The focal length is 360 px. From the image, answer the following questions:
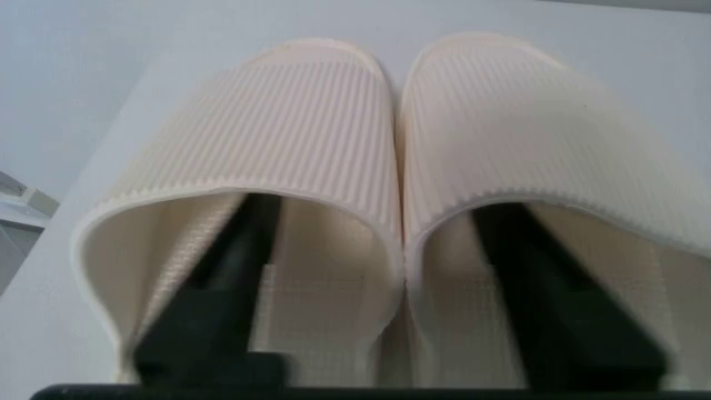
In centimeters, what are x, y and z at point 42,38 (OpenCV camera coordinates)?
(-27.1, -14.0, 31.8)

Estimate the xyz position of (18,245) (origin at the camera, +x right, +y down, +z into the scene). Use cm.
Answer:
(-97.9, 13.6, 106.5)

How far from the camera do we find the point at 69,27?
301 mm

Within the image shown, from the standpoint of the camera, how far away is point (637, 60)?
0.19 metres

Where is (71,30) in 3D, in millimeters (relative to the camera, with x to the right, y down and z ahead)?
(-235, -141, 304)

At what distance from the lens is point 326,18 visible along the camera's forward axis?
229 mm

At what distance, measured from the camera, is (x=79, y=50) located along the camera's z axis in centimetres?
32.3

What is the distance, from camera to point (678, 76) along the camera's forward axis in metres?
0.19

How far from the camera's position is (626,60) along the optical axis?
0.639 feet

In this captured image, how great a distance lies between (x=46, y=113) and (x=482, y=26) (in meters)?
0.49

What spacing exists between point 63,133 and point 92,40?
22.4 cm

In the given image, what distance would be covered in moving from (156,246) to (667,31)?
0.919ft

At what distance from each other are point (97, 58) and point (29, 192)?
56.1cm

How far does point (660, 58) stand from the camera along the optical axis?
0.19m

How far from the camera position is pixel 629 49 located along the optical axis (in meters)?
0.20

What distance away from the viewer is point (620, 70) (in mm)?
192
